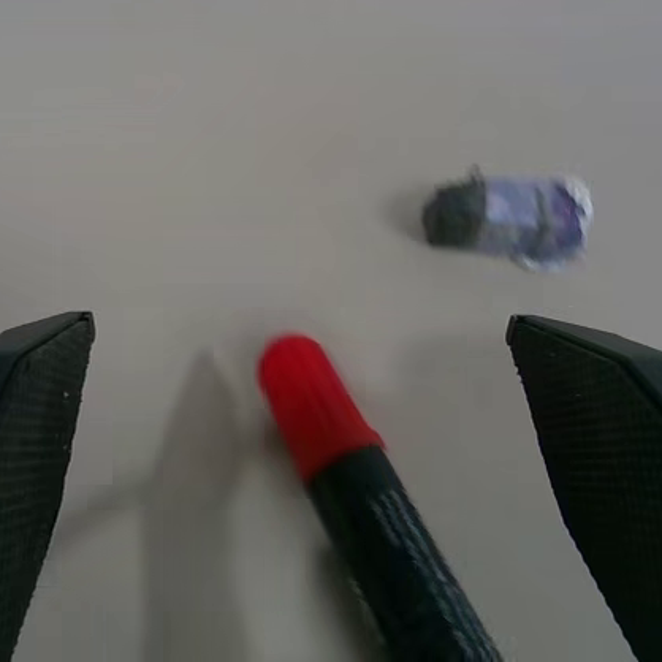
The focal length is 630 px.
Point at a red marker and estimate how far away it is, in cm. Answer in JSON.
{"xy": [425, 615], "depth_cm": 10.4}
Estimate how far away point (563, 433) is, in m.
0.087
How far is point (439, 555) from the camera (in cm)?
11.3
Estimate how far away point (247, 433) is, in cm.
13.2
